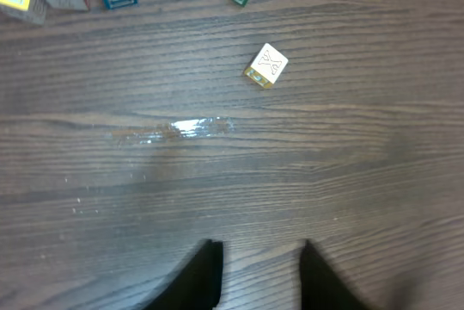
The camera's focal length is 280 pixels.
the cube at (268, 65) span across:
3.0 centimetres
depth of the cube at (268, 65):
28.4 centimetres
